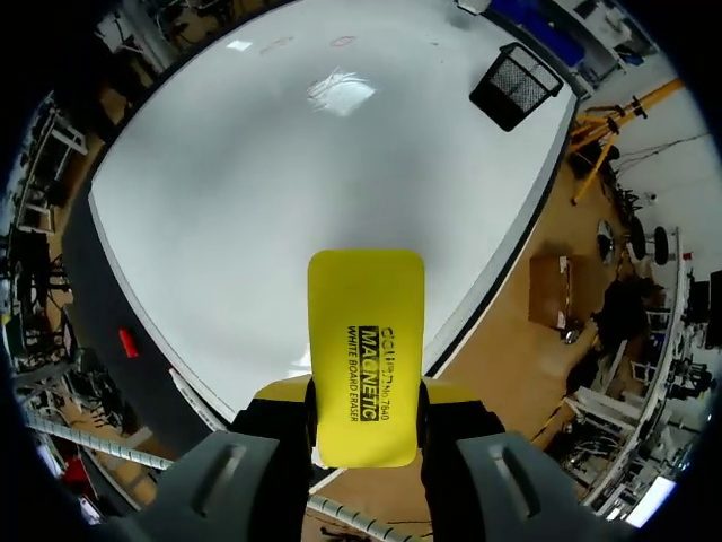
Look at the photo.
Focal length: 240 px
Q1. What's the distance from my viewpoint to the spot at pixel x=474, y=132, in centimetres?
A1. I'd say 22.4cm.

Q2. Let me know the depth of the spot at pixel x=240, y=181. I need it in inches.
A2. I'd say 7.9in.

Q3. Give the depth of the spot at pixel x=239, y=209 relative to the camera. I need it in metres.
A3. Its depth is about 0.200m.

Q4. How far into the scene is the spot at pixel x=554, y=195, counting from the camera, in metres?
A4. Estimated at 1.117m.

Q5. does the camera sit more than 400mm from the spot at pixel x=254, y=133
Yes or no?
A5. no

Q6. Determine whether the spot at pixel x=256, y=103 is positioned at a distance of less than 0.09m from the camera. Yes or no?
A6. no

